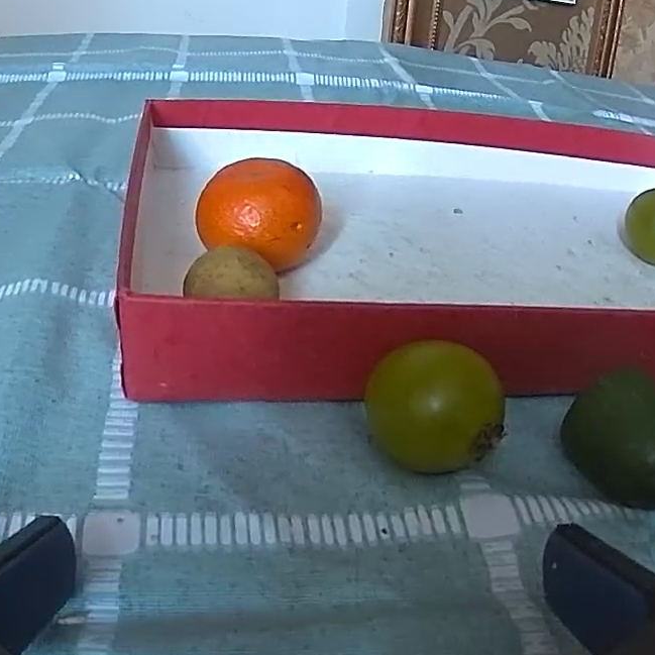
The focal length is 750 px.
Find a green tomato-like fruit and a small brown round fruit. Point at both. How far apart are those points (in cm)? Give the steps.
Green tomato-like fruit: at (433, 404), depth ≈ 17.6 cm
Small brown round fruit: at (226, 271), depth ≈ 21.6 cm
Difference in the image plane ≈ 6.4 cm
Depth difference = 21.6 - 17.6 = 4.0 cm
Total distance = sqrt(difference in the image plane^2 + depth difference^2) = sqrt(6.4^2 + 4.0^2) = 7.5 cm
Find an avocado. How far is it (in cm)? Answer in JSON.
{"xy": [619, 431], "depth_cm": 17.9}
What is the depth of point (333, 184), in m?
0.346
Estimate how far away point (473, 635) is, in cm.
14.8
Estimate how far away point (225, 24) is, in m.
0.879
